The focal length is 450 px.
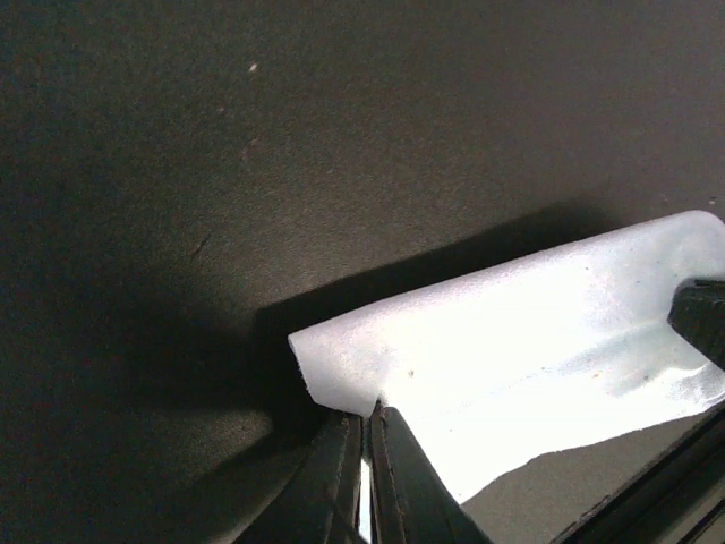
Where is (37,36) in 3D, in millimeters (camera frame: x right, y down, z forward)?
(-48, -35, 64)

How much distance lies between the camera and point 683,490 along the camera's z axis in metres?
0.200

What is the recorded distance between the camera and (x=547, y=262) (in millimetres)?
109

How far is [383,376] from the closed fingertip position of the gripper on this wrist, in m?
0.012

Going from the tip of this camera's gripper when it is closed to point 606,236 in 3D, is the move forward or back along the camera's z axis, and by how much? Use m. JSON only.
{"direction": "forward", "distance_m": 0.018}

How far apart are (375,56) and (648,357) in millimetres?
113

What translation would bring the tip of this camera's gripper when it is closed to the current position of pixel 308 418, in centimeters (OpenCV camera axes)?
(-1.3, -0.2, 0.2)

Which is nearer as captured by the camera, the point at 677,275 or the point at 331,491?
the point at 331,491

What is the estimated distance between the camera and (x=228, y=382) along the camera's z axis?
0.088 m

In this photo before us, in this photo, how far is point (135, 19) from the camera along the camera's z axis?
69 mm

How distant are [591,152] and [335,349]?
0.091 meters

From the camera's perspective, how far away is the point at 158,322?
3.14 inches

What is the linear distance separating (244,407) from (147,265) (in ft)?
0.112

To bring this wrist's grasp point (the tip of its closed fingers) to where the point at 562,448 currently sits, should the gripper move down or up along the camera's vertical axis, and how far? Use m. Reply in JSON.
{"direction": "down", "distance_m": 0.019}

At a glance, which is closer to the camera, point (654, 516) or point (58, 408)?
point (58, 408)

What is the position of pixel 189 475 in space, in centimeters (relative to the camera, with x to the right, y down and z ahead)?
(-3.5, 4.0, 8.8)

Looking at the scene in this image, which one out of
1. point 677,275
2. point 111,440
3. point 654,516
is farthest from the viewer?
point 654,516

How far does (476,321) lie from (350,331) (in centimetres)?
3.2

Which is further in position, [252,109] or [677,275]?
[677,275]

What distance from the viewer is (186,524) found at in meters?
0.089

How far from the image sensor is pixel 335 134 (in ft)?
0.289

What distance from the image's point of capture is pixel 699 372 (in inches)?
5.33

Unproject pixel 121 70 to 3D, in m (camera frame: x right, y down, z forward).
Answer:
(-0.038, -0.032, 0.070)

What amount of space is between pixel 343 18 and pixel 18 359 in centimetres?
8.2

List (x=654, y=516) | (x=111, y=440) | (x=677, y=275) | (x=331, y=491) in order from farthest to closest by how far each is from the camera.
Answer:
1. (x=654, y=516)
2. (x=677, y=275)
3. (x=111, y=440)
4. (x=331, y=491)

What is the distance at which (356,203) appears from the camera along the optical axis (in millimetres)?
93

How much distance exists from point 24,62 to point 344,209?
56 mm
